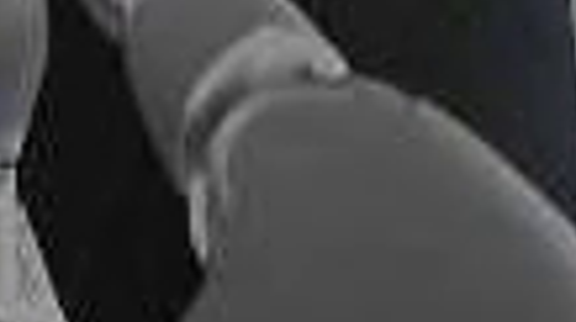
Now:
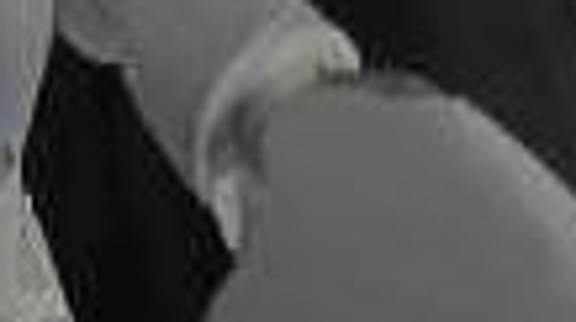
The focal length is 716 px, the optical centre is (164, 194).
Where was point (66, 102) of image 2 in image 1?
out of view
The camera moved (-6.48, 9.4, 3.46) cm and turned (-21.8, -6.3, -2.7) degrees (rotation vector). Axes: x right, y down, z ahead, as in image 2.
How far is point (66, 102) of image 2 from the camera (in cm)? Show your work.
Same point in image 1: out of view, so can't triangulate
Depth ≈ 59.2 cm
